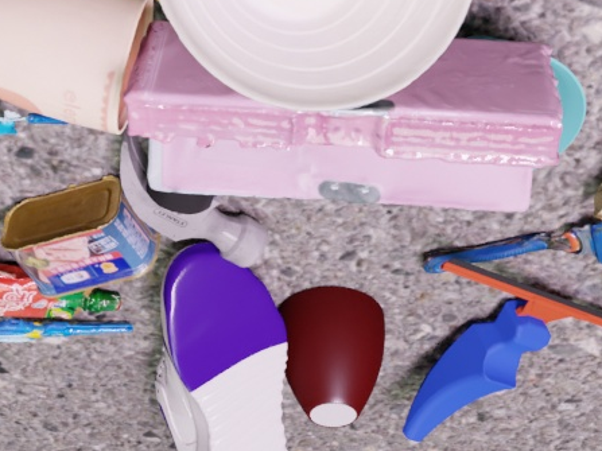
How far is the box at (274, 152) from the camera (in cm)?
70.2
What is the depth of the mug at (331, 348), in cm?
97.0
